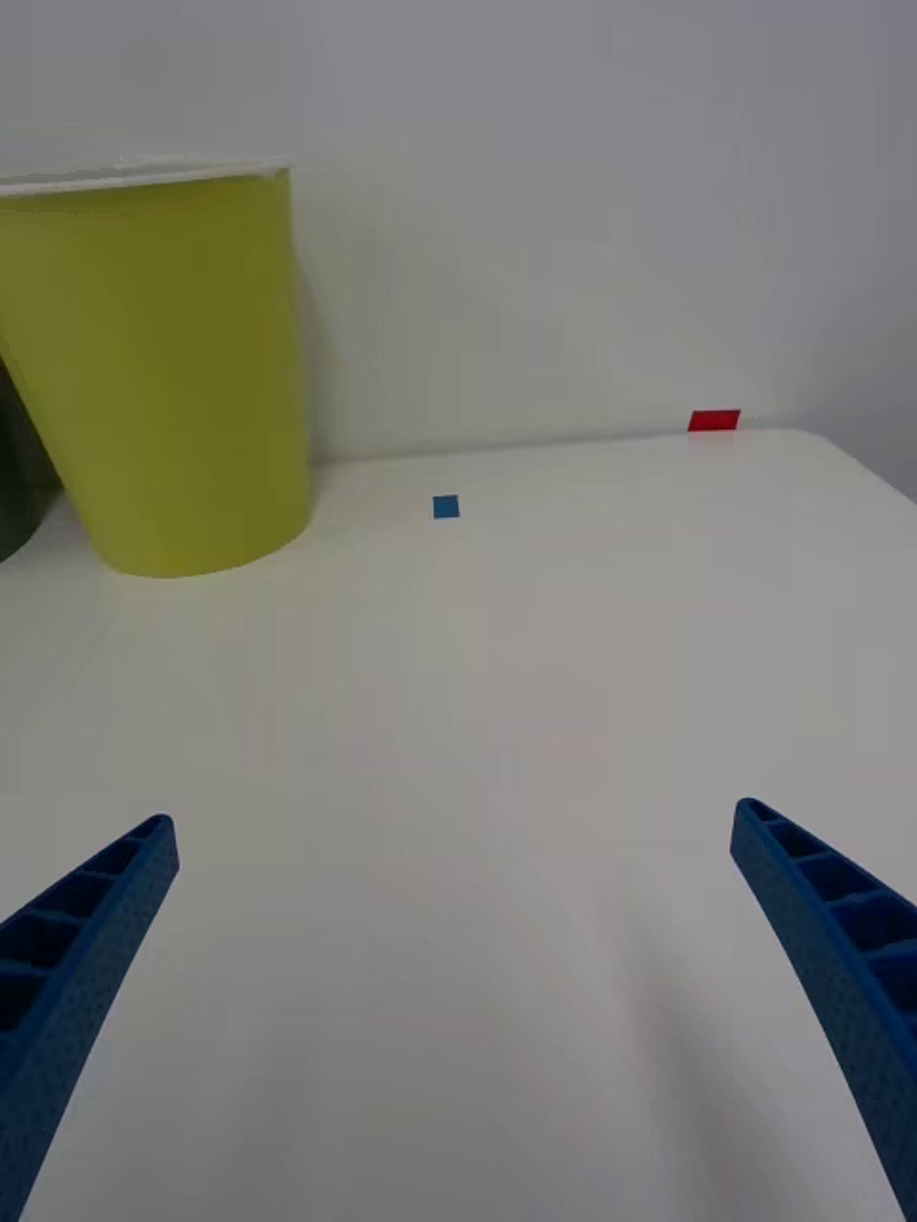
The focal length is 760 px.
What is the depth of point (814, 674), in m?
0.380
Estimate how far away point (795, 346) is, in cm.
63.4
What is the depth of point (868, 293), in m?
0.613
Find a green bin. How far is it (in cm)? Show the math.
Pixel: (163, 373)
Opposite edges: (139, 180), (168, 578)
Apparent size = √((168 - 139)² + (578 - 180)²) = 399 px
Actual size ≈ 23.5 cm
Depth = focal length × actual size / apparent size = 760 × 23.5 / 399 = 44.8 cm
